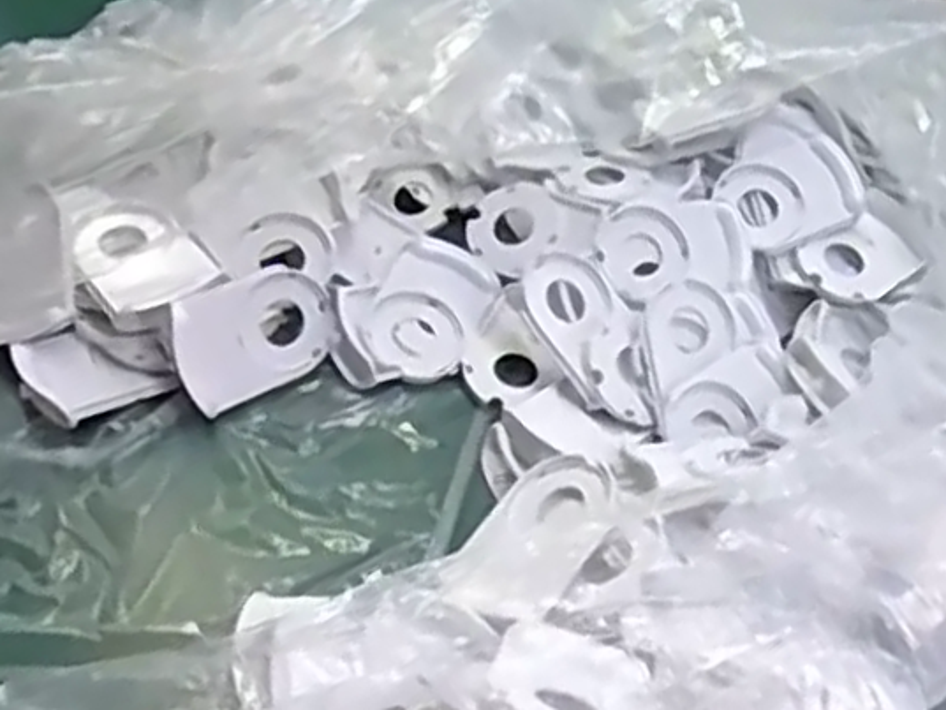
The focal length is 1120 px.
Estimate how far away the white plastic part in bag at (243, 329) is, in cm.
55.4
